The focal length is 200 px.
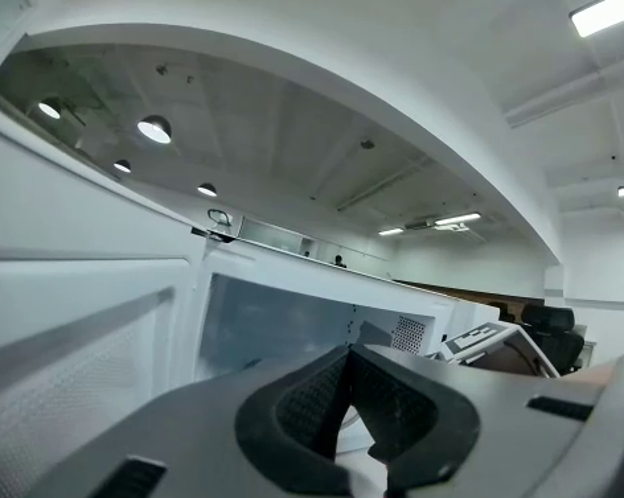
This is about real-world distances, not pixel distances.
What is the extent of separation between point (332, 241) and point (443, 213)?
270.4 cm

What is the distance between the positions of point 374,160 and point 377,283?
320.2 cm

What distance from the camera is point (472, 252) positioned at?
3677 millimetres

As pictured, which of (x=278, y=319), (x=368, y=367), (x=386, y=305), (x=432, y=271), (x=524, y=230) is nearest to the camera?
(x=368, y=367)

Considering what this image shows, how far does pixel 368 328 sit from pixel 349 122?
2.719m

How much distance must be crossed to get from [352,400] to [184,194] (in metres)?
5.414

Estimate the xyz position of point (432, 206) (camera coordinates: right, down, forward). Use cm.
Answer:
(243.5, -86.5, 353.4)

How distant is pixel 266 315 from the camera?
0.422m

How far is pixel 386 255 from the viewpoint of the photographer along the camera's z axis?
5.169 meters

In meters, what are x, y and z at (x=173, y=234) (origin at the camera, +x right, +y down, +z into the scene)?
(-0.070, -0.007, 0.094)

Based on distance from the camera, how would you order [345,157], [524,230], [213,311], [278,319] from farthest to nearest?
1. [345,157]
2. [524,230]
3. [278,319]
4. [213,311]

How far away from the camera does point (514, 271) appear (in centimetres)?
274.8

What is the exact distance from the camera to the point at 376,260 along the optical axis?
520.3 cm

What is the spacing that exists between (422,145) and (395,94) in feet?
1.449

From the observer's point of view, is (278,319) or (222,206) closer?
(278,319)

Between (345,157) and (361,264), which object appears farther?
(361,264)

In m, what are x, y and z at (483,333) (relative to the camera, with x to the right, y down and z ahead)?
(0.141, 0.074, 0.124)

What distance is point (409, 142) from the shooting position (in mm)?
1295

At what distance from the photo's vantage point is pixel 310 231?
4945 mm

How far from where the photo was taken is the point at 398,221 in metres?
4.609

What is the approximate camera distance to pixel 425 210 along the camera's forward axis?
3.795 metres

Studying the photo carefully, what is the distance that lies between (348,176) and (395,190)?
3.131 ft
